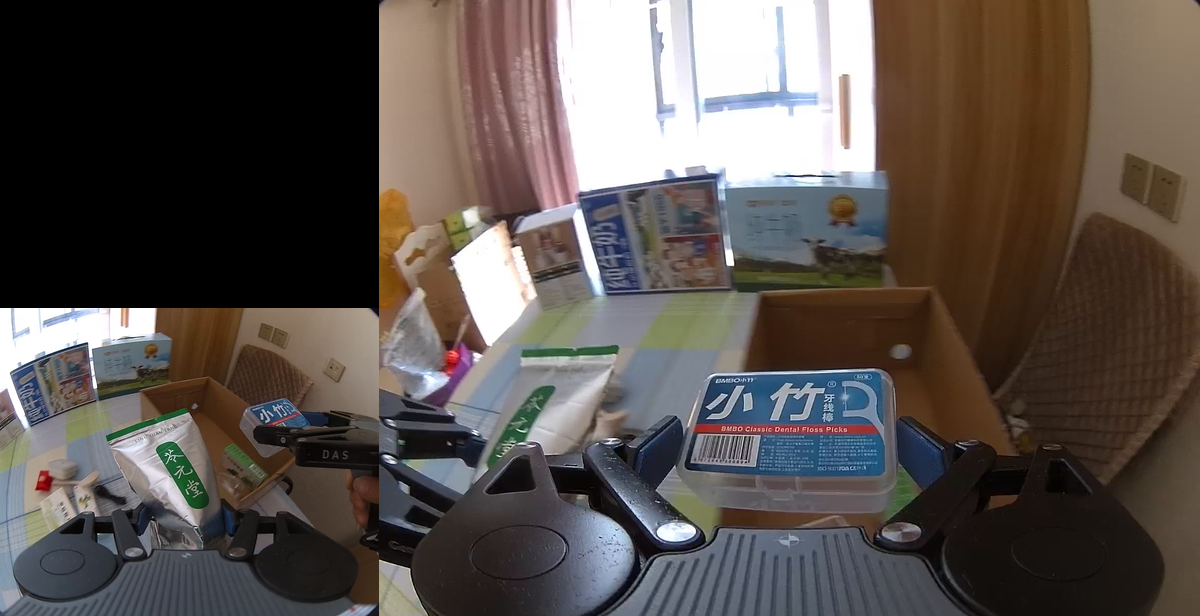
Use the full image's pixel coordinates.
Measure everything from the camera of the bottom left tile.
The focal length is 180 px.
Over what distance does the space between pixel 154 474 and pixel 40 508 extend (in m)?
0.37

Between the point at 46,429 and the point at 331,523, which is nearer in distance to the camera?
the point at 46,429

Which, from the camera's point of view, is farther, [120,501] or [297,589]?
[120,501]

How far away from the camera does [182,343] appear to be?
0.69 meters

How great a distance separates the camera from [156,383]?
61.8 centimetres

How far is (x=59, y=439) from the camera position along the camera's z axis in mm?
428

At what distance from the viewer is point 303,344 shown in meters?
0.53

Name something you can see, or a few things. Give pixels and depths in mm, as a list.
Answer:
- silver tea pouch [165,469]: 124 mm

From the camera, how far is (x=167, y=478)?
0.394 ft

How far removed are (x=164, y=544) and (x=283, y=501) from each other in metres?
0.37

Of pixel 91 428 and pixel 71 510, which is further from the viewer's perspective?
pixel 91 428

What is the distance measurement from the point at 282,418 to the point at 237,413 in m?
0.28

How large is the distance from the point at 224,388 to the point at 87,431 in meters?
0.41

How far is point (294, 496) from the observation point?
895 mm

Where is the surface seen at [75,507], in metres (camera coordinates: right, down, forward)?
(-0.240, 0.106, 0.318)

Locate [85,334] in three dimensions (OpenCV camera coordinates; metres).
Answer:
(-0.914, -1.134, 1.120)

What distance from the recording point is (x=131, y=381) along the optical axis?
56.5 cm

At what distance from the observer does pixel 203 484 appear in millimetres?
121
